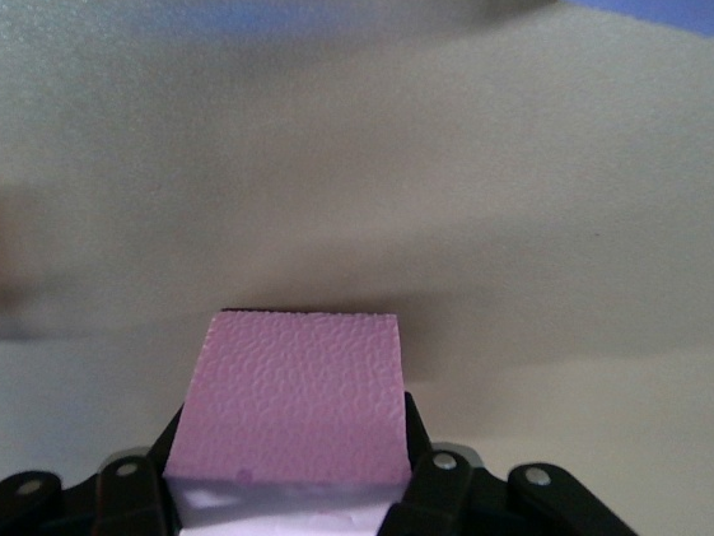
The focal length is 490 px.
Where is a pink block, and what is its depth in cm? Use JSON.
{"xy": [294, 401], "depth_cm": 12.7}
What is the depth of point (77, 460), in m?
0.209
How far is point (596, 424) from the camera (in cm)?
17.8
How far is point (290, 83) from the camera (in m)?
0.120
